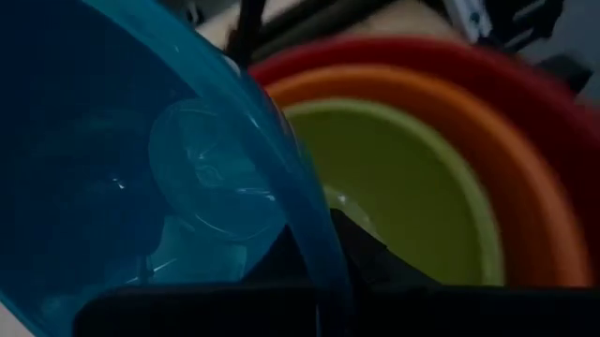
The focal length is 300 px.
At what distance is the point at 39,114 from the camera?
12.0 cm

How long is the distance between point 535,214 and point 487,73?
0.190 feet

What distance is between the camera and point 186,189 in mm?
144

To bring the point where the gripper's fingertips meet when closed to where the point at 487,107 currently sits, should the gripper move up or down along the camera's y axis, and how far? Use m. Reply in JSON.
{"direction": "up", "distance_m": 0.046}

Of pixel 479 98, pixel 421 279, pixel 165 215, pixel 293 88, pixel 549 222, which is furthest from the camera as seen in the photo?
pixel 293 88

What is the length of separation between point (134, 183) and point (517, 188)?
0.545ft

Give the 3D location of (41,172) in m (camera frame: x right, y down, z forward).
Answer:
(-0.112, 0.001, 0.129)

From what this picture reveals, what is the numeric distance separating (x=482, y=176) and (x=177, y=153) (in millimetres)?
135

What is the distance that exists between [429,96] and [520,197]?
56 mm

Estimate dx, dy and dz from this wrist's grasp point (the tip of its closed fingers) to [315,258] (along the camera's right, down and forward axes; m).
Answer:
(-0.007, 0.000, -0.043)

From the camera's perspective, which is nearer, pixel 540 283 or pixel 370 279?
pixel 370 279

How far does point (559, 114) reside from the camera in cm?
10.5

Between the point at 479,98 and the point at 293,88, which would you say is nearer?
the point at 479,98

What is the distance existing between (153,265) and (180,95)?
0.273 feet

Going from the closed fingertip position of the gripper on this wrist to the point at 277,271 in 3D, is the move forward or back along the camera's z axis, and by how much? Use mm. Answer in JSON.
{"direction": "back", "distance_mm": 47}

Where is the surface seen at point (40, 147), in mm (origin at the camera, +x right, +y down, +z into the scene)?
(-110, -10, 126)

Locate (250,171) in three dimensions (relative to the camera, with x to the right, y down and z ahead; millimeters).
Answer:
(-23, 0, 133)

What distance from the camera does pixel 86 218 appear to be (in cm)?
14.0

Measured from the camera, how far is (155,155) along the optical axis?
142mm

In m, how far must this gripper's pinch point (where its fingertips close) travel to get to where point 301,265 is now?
0.046

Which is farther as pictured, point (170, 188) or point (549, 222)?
point (170, 188)

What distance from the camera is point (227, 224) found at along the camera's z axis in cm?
14.3

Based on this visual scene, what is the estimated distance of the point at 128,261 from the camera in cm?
14.5

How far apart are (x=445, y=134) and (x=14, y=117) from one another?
0.180 meters

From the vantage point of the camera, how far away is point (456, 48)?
0.425 ft

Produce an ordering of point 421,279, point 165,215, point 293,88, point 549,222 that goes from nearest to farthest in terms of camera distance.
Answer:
point 421,279, point 549,222, point 165,215, point 293,88

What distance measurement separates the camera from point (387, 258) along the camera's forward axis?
69 millimetres
